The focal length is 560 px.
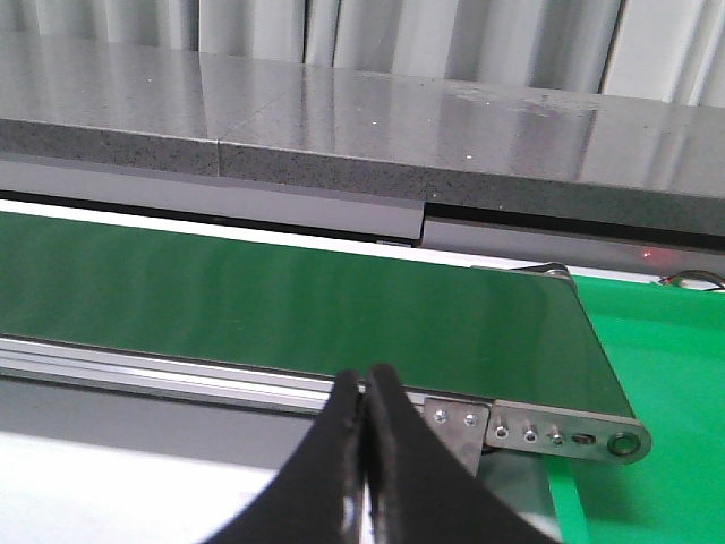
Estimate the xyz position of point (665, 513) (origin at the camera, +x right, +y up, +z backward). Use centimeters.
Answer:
(17.1, -14.2, -31.4)

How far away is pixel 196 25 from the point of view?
1.132m

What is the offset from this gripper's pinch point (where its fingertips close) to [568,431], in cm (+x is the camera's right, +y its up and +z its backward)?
(10.2, -5.5, -16.7)

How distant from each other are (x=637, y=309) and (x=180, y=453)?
1.283 feet

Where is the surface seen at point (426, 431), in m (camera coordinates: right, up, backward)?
(0.010, -0.027, -0.087)

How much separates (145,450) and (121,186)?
0.371 metres

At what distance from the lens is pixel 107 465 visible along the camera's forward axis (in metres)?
0.317

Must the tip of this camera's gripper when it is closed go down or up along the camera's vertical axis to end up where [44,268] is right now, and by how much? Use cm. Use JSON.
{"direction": "up", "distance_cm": 2.6}

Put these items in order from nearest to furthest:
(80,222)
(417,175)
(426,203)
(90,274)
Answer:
1. (90,274)
2. (80,222)
3. (417,175)
4. (426,203)

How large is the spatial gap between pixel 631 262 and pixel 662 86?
616mm

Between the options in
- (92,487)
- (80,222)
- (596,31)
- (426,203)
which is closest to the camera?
(92,487)

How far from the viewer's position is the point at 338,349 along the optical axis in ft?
1.034

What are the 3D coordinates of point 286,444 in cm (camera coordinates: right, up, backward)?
(-4.5, -11.4, -34.2)

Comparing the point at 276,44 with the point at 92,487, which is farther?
the point at 276,44

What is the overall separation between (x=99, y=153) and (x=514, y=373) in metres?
0.488

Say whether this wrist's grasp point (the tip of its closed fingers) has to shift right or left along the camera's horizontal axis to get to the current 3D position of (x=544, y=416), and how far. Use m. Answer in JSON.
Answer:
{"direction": "right", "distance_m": 0.090}

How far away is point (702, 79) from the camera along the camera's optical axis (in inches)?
39.79

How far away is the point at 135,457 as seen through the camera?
324mm

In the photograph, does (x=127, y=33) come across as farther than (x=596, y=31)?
Yes

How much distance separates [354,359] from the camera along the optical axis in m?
0.308

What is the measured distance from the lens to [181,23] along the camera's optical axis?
43.94 inches

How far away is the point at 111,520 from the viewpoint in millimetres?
287

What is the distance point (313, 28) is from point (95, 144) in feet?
2.076

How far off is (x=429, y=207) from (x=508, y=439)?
344 mm

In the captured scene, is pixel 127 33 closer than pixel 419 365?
No

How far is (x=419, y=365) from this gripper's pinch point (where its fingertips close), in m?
0.196

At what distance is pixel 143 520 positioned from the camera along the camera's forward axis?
288 mm
